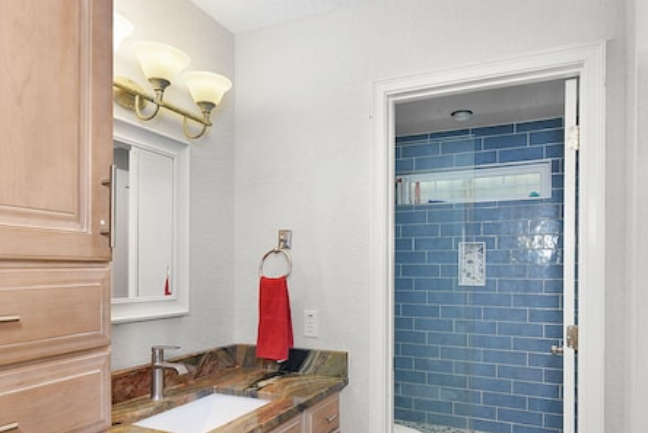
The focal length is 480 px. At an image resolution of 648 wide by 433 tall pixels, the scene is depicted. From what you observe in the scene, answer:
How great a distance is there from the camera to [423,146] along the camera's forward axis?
3.63 meters

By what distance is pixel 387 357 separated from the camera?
79.0 inches

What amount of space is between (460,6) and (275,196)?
1124 mm

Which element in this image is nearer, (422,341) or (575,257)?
(575,257)

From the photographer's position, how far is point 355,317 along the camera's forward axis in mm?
2073

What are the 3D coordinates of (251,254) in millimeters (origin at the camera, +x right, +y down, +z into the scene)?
(-346, 187, 2340)

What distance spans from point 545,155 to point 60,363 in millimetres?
3124

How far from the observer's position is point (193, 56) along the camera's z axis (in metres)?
2.20

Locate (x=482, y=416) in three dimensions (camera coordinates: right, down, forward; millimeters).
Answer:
(1112, 1402, 3258)

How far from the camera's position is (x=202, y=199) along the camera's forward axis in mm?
2193

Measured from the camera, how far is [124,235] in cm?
183

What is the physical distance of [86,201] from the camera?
3.35 feet

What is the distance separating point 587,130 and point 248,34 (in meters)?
1.60

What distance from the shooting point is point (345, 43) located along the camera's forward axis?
2.21 meters

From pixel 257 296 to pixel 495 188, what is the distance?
1.95 metres

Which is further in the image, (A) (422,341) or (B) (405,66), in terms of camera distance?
(A) (422,341)

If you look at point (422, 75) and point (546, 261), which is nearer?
point (422, 75)

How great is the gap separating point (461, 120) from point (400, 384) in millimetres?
1960

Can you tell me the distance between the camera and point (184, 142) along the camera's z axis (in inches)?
82.6

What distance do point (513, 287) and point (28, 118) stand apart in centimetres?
306

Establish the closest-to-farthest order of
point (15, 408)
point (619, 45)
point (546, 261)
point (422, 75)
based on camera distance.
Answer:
1. point (15, 408)
2. point (619, 45)
3. point (422, 75)
4. point (546, 261)

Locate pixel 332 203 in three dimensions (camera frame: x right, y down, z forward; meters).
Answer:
(0.04, -0.05, 2.16)

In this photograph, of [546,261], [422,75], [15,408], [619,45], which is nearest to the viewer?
[15,408]
